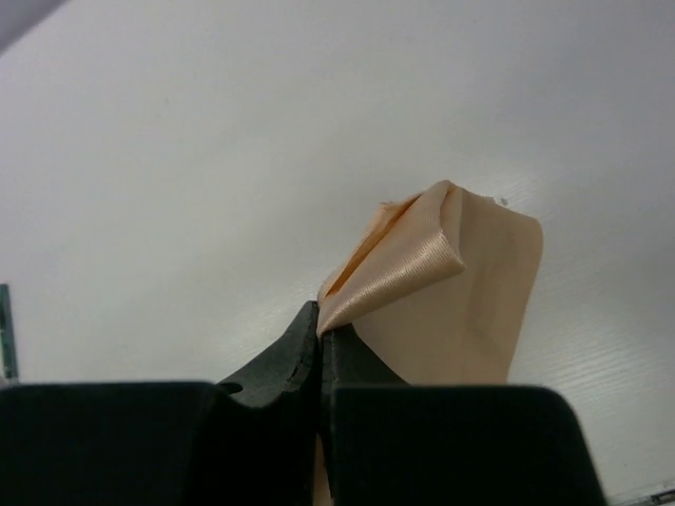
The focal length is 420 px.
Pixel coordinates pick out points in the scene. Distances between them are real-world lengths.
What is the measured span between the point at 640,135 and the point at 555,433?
38.7cm

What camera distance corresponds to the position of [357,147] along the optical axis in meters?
0.395

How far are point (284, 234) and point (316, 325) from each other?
0.984ft

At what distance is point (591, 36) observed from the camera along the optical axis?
343mm

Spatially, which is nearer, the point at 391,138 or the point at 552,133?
the point at 552,133

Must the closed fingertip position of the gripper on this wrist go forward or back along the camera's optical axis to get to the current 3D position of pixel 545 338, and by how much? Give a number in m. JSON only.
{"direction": "forward", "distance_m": 0.186}

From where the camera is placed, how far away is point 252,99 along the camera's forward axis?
0.432 metres

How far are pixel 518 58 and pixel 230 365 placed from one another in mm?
390

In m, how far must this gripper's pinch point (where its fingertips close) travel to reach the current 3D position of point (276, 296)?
0.265

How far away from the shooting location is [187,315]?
0.436 metres

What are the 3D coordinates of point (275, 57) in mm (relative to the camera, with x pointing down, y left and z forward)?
(-205, 66, 427)

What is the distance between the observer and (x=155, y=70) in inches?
18.58

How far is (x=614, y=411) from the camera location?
318 mm

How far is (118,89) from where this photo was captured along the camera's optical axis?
0.486 meters

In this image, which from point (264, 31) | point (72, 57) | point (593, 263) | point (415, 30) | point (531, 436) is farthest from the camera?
point (72, 57)

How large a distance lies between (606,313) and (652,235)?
2.73 inches

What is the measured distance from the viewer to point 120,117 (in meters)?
0.482

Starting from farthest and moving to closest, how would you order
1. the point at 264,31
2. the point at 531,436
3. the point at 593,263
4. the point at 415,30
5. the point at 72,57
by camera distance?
the point at 72,57 > the point at 264,31 > the point at 415,30 > the point at 593,263 > the point at 531,436

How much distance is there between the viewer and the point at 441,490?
0.095ft

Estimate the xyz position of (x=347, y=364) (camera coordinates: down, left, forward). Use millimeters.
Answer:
(23, -2, 88)

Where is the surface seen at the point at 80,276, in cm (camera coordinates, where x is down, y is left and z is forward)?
(2.4, 30.3, 48.3)

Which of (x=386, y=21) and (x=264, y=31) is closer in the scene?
(x=386, y=21)

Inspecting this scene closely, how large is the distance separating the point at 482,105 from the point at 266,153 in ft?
0.689

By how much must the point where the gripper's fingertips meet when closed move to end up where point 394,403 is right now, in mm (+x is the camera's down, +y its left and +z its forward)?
(-8, -10, -116)

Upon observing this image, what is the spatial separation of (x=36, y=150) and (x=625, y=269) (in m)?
0.653

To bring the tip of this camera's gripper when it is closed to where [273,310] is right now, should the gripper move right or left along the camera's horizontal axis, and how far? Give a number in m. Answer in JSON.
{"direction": "left", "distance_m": 0.059}
